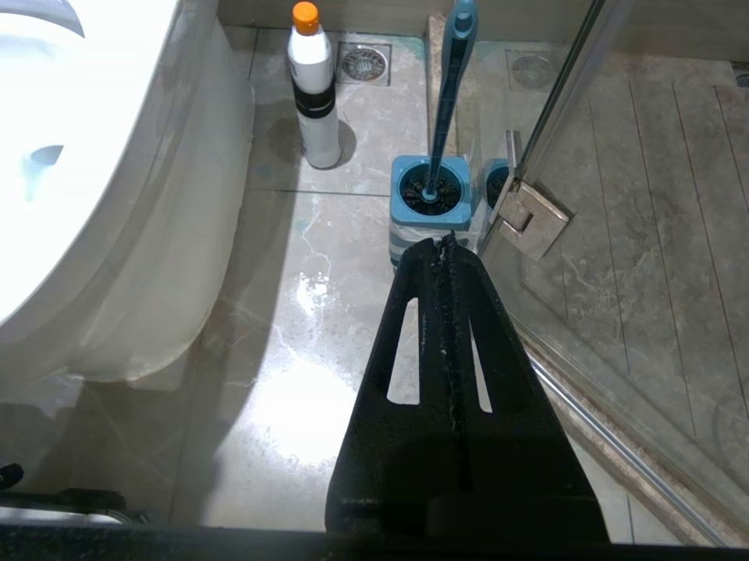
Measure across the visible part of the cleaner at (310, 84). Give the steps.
Actual span ≈ 5.6 cm
Edge pixels: (292, 87), (333, 82)
Span in the image = √((333 - 292)² + (87 - 82)²) = 41 px
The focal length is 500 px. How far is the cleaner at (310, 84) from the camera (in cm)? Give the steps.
Distance = focal length × actual span / span in the image = 500 × 5.6 / 41 = 68.3 cm
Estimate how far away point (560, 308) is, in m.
0.567
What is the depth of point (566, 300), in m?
0.545
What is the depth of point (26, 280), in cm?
32.2
